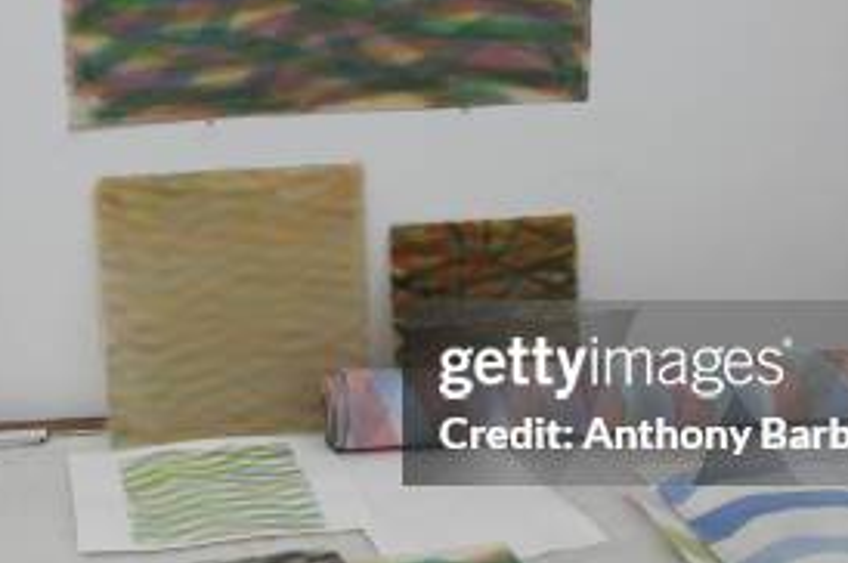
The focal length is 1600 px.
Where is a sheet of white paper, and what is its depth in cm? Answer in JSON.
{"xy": [119, 521], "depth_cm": 168.6}
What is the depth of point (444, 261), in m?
1.909
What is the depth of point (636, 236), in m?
1.965
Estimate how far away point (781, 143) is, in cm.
196.9
